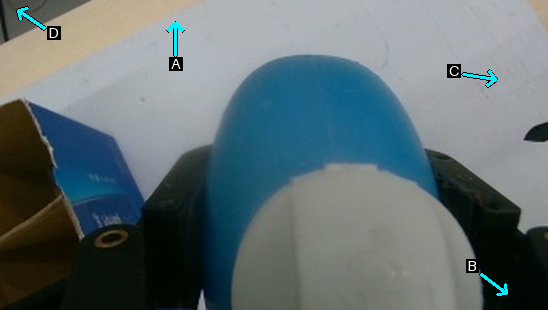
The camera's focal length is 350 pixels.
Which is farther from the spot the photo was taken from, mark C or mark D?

mark D

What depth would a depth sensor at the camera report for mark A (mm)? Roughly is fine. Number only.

477

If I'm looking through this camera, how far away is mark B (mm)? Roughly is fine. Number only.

71

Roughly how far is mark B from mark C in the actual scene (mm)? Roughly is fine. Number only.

465

